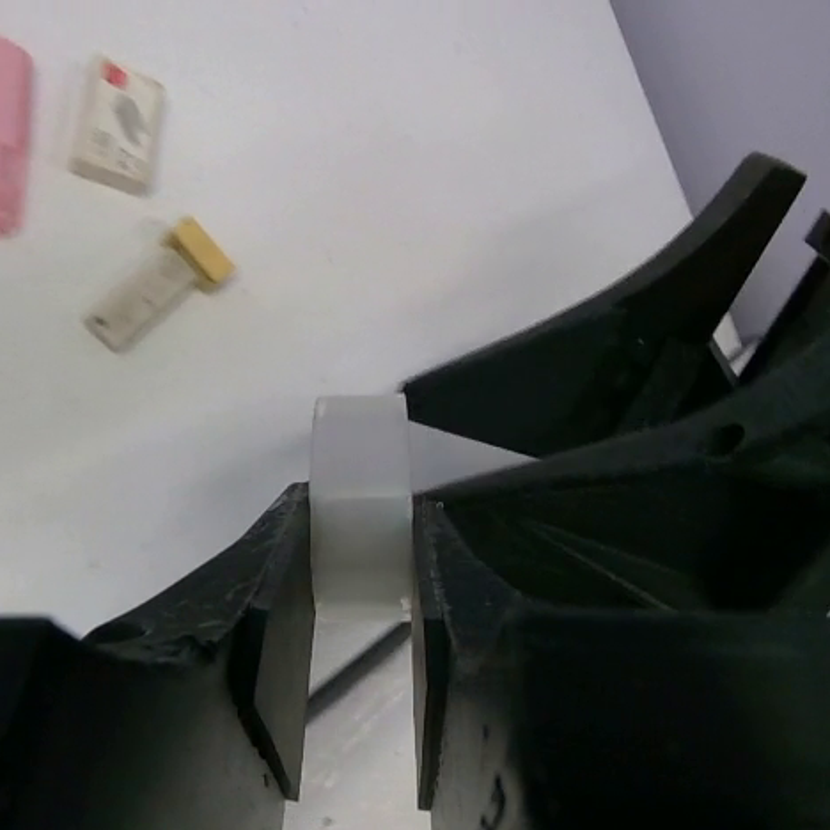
open gripper how much for the white block at x=360, y=433? (Unit: centimeters) Number only.
1.9
How much distance separates the camera from the white block at x=360, y=433? (Unit: centimeters) Number only.
14.6
Compute the real length of the white block at x=360, y=433. (Unit: centimeters) Number only.
4.7
